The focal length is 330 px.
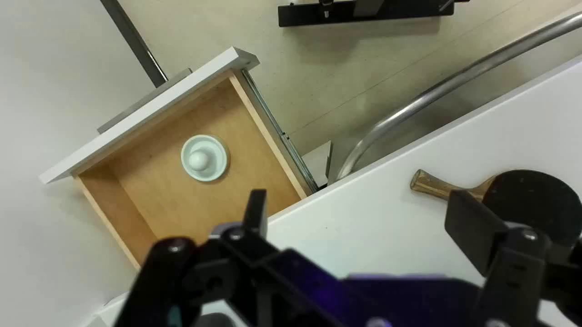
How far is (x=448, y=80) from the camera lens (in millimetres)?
564

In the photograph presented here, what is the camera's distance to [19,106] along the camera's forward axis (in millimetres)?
732

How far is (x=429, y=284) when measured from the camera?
9.4 centimetres

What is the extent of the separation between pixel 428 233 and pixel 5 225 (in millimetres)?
710

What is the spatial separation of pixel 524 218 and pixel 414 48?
1.039 metres

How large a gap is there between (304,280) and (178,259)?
4.0cm

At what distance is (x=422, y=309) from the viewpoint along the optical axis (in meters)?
0.084

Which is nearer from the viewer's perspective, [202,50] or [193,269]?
[193,269]

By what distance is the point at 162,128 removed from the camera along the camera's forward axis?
0.709m

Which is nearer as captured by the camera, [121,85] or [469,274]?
[469,274]

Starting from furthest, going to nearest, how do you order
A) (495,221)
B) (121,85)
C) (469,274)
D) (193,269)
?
(121,85), (469,274), (495,221), (193,269)

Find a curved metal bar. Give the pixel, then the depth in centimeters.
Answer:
(409, 109), 57.1 centimeters

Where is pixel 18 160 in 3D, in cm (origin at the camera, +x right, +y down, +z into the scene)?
(-54.4, -1.0, 66.1)

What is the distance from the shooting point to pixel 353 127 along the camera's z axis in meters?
1.437

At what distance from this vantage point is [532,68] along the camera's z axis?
3.961 ft

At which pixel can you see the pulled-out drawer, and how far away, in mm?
(268, 136), 607 mm

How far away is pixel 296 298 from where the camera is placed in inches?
3.21

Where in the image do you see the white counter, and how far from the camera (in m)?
[354,227], 0.538 m

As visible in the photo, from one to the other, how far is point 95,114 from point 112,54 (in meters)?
0.402

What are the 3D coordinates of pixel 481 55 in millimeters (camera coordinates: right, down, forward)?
(742, -434, 1316)
